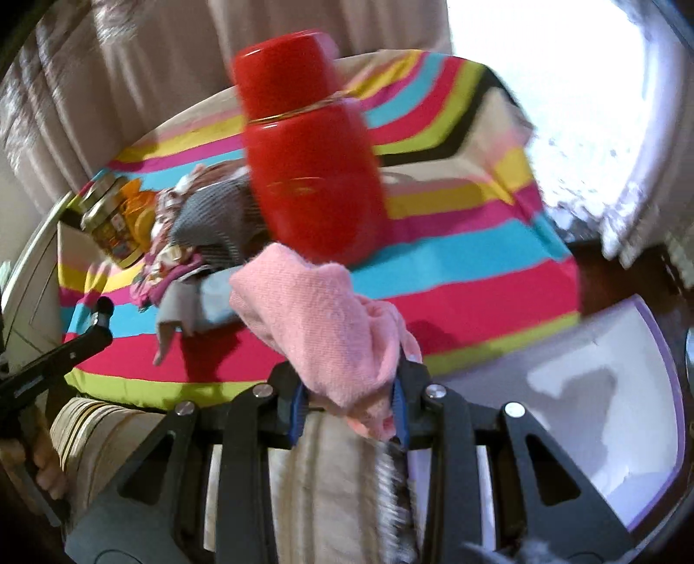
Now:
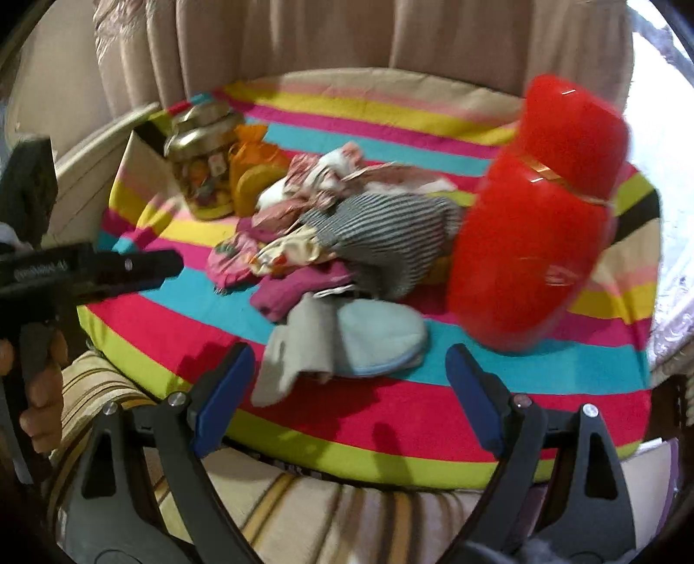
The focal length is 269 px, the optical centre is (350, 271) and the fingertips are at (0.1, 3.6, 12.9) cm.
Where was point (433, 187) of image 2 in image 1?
[242, 170]
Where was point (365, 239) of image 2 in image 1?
[184, 228]
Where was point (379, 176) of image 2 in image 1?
[205, 180]
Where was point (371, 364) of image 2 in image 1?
[220, 312]
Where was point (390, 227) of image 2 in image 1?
[197, 213]
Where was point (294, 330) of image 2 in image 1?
[161, 307]
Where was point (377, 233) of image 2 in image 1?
[190, 221]
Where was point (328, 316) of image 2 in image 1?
[189, 291]
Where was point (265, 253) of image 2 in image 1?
[154, 268]
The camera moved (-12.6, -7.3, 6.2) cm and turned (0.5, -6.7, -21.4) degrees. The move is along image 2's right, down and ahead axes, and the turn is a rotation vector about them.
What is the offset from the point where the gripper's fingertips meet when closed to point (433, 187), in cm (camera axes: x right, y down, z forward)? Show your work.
Match in image 1: (242, 170)
Lens distortion: too large to triangulate
Estimated depth ~ 25.3 cm
Right of the camera ~ 8.4 cm
Down from the camera ~ -8.4 cm
Offset = (right, down, depth) - fingertips = (8.4, -8.4, 25.3) - (0.1, 3.6, 12.9) = (8.3, -12.0, 12.4) cm
Would closing now pinch that exact spot? no
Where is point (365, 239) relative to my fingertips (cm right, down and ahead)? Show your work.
Match in image 1: (184, 228)
Lens distortion: too large to triangulate
Estimated depth ~ 19.3 cm
Right of the camera = (x - centre x) * depth / focal length = (365 - 350) * 19.3 / 269 = 1.1 cm
Down from the camera = (y - centre y) * depth / focal length = (239 - 271) * 19.3 / 269 = -2.3 cm
Offset = (right, down, depth) - fingertips = (1.1, -2.3, 19.3) - (0.1, 3.6, 12.9) = (1.0, -5.9, 6.4) cm
Would closing now pinch that exact spot? no
